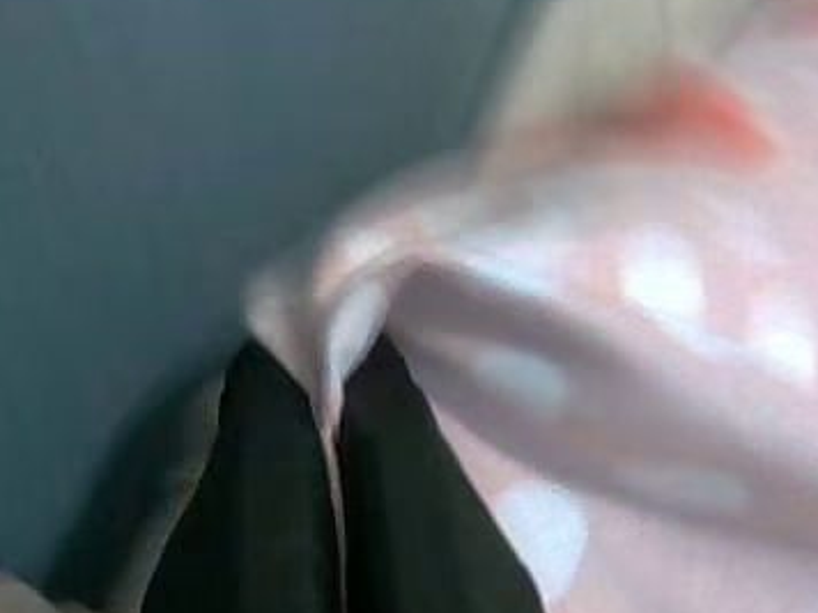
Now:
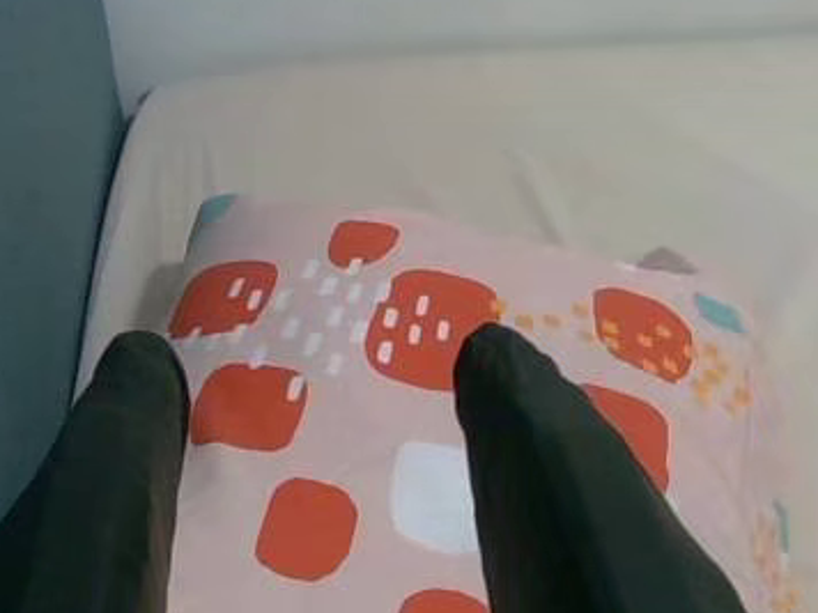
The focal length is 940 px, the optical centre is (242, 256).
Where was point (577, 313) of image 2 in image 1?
out of view
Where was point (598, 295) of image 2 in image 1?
out of view
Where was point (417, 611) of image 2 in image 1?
out of view
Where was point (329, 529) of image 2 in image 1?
out of view
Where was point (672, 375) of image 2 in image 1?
out of view
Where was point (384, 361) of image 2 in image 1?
out of view
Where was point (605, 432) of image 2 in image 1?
on the gripper
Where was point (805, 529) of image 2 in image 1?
out of view
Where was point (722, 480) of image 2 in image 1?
out of view
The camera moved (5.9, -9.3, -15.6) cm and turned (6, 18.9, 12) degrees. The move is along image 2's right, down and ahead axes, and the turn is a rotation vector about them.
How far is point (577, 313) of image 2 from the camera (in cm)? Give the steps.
Same point in image 1: out of view, so can't triangulate
Estimated depth: about 48.1 cm
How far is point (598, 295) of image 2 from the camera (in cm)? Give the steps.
Same point in image 1: out of view, so can't triangulate
Estimated depth: about 49.8 cm
